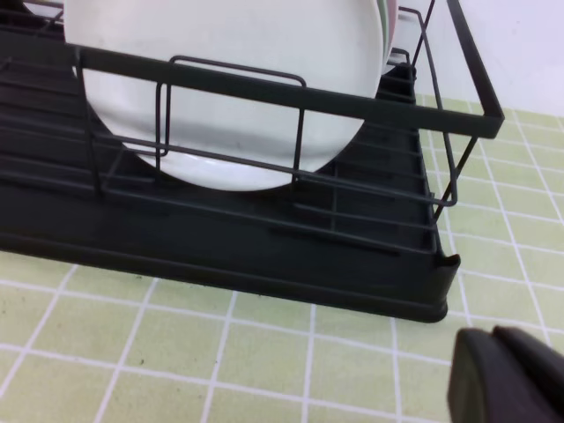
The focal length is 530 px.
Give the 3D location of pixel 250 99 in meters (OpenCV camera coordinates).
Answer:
(-0.011, -0.063, 0.264)

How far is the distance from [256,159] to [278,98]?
4.04 inches

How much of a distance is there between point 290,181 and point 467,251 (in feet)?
0.436

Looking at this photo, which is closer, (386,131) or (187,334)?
(187,334)

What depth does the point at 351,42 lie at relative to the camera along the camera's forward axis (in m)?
0.313

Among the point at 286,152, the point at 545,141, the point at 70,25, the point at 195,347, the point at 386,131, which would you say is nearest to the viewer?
the point at 195,347

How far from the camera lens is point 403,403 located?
273 mm

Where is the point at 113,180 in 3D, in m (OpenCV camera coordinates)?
(-0.105, -0.031, 0.352)

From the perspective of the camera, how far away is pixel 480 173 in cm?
45.3

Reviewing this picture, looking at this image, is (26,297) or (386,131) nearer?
(26,297)

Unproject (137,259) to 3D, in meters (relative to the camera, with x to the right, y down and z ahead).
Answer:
(-0.079, 0.019, 0.314)

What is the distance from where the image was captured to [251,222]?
34.4 centimetres

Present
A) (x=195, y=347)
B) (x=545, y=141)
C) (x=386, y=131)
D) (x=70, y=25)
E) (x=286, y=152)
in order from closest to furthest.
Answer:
(x=195, y=347) → (x=70, y=25) → (x=286, y=152) → (x=386, y=131) → (x=545, y=141)

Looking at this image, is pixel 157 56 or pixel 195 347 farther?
pixel 157 56

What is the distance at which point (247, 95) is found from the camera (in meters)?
0.263

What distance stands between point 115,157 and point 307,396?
20.7 centimetres

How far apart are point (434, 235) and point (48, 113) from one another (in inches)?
11.33

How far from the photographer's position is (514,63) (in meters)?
0.529

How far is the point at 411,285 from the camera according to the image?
31.9cm

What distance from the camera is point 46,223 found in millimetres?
322

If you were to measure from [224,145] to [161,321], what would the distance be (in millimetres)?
128

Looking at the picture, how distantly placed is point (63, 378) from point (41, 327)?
0.113ft

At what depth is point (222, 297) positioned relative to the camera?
31.0cm
